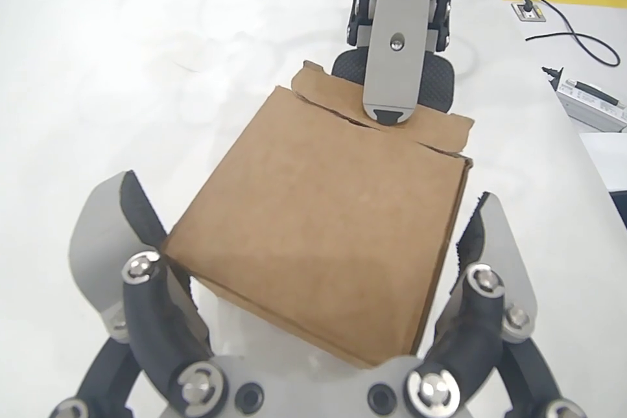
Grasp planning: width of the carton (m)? 0.088
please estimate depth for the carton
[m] 0.110
